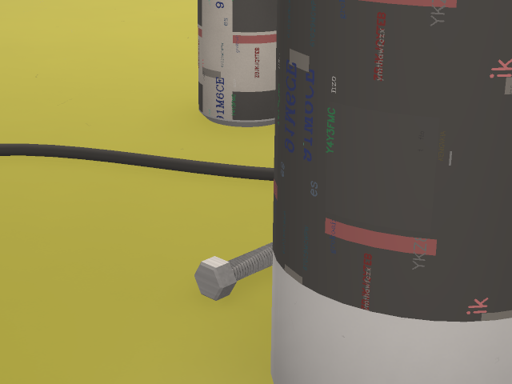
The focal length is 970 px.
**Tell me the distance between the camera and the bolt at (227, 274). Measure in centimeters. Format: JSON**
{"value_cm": 33.0}

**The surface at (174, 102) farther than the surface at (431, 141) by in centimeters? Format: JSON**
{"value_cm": 34.9}

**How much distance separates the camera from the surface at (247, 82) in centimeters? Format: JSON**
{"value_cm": 51.2}

